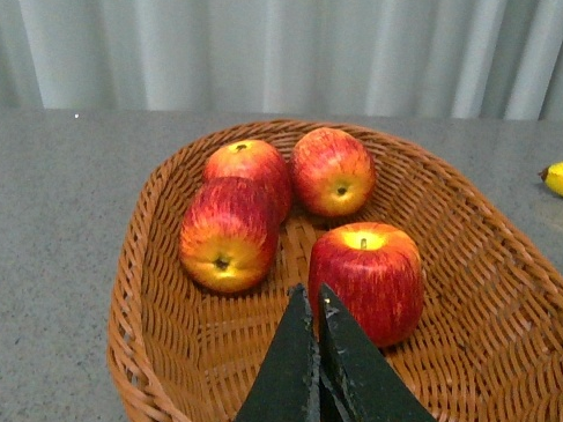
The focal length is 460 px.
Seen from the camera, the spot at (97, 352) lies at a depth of 0.282 m.
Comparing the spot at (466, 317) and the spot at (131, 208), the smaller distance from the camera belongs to the spot at (466, 317).
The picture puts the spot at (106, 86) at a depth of 0.648 m.
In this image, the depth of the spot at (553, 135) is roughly 0.598 m.
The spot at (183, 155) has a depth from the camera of 0.369 m.
